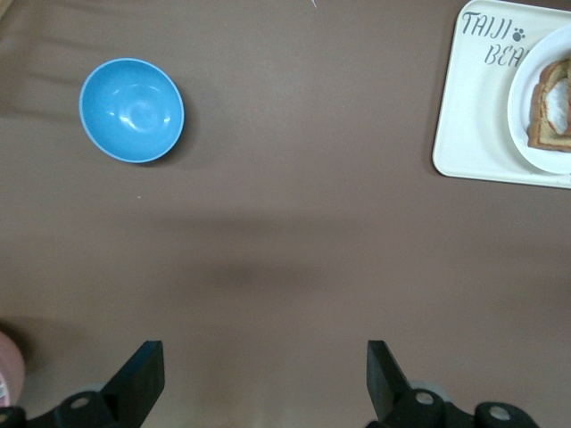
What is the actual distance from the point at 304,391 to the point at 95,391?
59.1 centimetres

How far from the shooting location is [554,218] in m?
0.60

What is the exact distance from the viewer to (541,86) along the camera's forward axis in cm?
52.6

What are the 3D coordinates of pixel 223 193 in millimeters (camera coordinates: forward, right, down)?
(542, -102, -38)

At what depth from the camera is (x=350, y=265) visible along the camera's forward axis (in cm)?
58.6

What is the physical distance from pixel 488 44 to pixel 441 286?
40.0cm

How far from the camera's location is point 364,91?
1.733 feet

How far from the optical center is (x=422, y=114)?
1.783 feet

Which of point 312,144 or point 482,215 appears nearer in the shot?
point 312,144

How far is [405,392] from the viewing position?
0.11 metres

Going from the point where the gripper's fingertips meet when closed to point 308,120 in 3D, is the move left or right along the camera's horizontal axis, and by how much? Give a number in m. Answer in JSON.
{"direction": "right", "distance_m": 0.041}

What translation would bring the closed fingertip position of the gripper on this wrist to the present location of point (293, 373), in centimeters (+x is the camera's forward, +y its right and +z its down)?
(45.5, 1.9, 21.7)

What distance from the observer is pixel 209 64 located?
0.50 metres

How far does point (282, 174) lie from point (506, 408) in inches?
18.52

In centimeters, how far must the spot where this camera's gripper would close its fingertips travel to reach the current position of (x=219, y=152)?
41.0

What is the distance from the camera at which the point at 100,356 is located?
58.1cm

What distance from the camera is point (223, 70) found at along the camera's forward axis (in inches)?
19.87

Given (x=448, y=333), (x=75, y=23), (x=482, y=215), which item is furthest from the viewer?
(x=448, y=333)

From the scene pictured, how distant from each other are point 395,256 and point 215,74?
40.9 centimetres

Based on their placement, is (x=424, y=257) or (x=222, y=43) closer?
(x=222, y=43)

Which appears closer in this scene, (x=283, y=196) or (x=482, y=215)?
(x=283, y=196)

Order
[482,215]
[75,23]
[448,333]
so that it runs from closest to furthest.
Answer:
[75,23] < [482,215] < [448,333]

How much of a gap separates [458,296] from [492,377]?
0.634ft

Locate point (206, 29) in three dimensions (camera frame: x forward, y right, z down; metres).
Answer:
(0.491, -0.117, -0.270)

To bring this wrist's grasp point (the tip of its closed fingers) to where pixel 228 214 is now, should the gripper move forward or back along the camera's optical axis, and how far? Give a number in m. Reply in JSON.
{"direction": "forward", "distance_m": 0.386}

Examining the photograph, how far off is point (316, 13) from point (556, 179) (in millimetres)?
483

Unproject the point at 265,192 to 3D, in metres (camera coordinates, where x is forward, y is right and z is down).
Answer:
(0.548, -0.036, -0.041)
